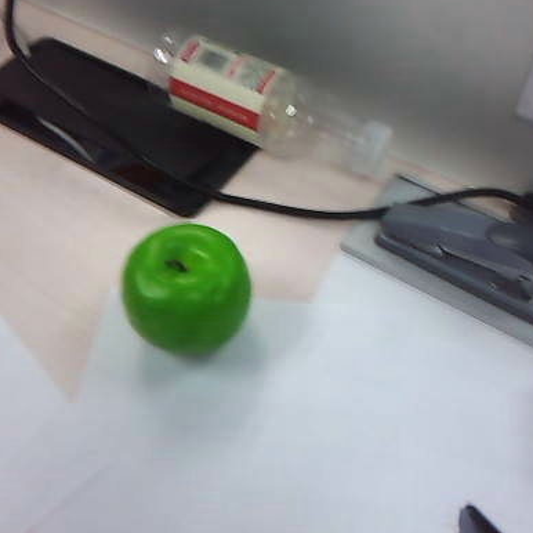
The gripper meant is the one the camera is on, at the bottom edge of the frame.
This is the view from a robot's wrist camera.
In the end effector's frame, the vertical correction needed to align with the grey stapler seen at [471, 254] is 0.131 metres down.
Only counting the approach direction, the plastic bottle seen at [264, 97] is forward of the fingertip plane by 0.416 metres.
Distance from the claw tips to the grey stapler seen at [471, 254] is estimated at 0.359 metres.
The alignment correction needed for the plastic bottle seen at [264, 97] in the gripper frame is 0.005 metres to the left and 0.058 metres down.
